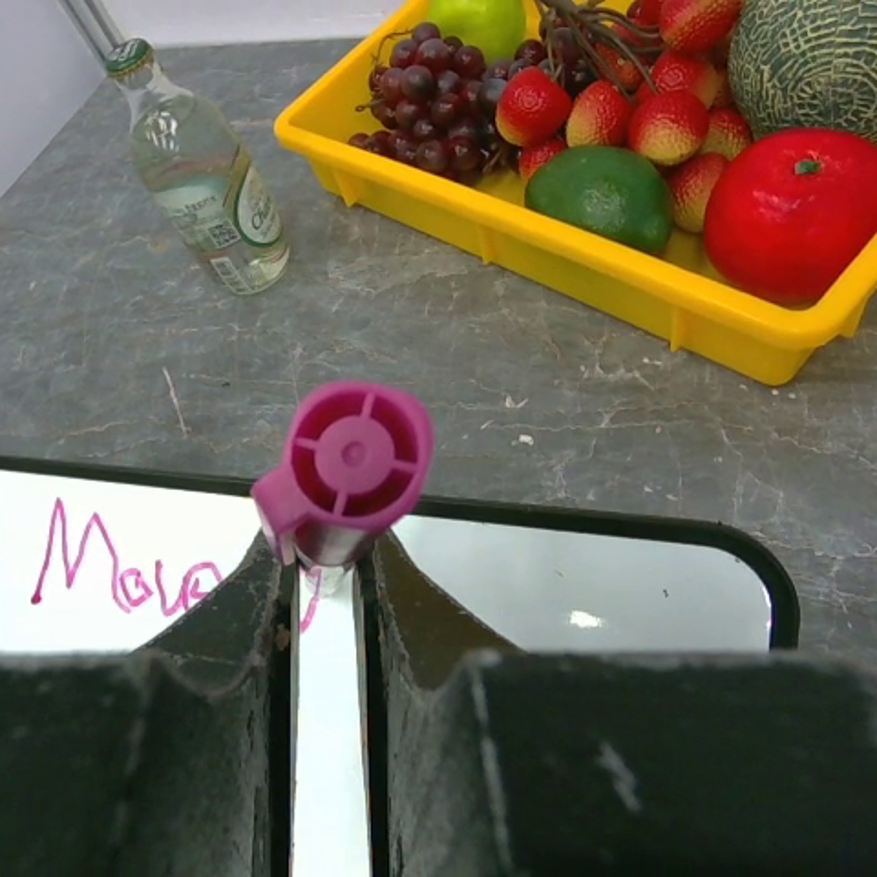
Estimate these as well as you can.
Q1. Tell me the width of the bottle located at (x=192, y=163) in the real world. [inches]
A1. ~2.4 in

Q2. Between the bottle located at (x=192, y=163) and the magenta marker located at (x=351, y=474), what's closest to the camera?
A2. The magenta marker

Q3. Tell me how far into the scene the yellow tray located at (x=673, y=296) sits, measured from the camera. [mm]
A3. ~318 mm

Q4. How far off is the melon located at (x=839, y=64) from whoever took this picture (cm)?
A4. ~31.5 cm

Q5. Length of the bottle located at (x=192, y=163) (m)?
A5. ~0.167 m

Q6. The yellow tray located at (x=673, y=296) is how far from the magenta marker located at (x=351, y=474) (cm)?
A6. ~30.0 cm

